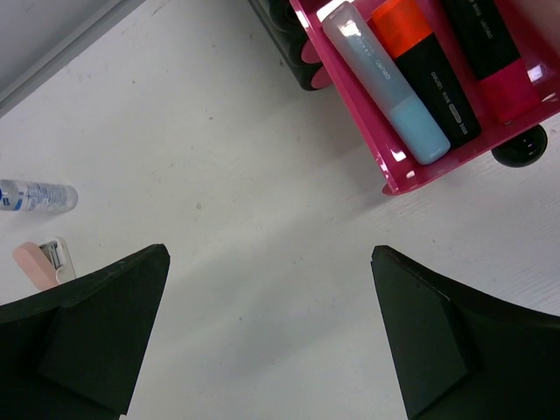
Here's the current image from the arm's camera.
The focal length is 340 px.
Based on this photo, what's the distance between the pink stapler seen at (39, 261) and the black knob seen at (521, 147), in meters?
around 0.460 m
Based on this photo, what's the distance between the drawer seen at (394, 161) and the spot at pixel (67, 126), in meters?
around 0.393 m
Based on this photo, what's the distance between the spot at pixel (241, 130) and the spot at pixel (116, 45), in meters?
around 0.190 m
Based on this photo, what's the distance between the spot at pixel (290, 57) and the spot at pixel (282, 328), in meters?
around 0.263 m
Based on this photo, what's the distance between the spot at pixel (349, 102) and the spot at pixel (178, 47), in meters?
around 0.272 m
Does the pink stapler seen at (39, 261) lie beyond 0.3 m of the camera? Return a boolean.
true
